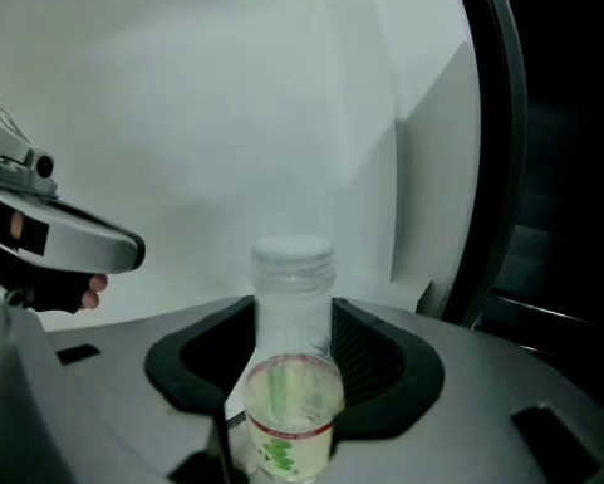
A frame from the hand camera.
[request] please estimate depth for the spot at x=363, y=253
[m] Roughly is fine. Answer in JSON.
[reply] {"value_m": 0.60}
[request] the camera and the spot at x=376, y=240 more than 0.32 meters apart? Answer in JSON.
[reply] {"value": true}
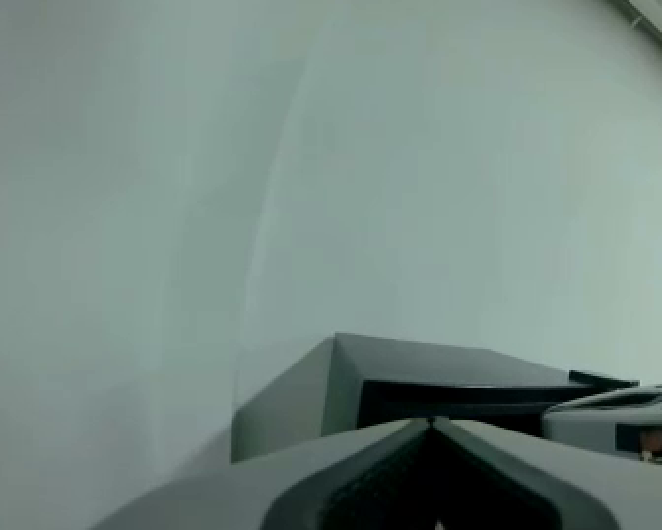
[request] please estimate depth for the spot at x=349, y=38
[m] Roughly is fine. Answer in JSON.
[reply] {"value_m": 0.66}
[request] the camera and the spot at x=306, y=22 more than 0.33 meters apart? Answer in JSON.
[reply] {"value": true}
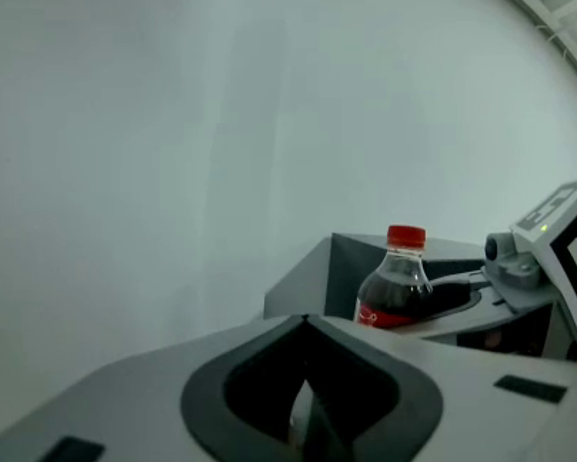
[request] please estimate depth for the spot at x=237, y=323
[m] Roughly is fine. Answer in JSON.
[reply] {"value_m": 0.50}
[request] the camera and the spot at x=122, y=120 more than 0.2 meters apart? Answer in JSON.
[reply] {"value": true}
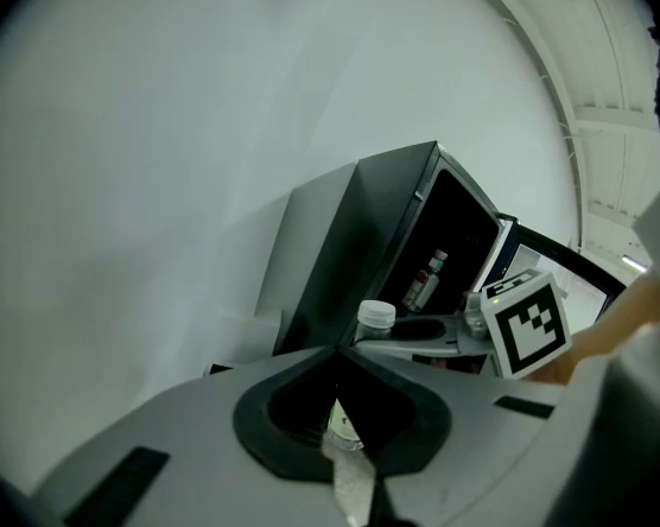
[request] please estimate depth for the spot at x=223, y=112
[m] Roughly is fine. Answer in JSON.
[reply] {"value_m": 0.34}
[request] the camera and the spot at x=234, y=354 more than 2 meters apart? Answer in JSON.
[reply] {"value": false}
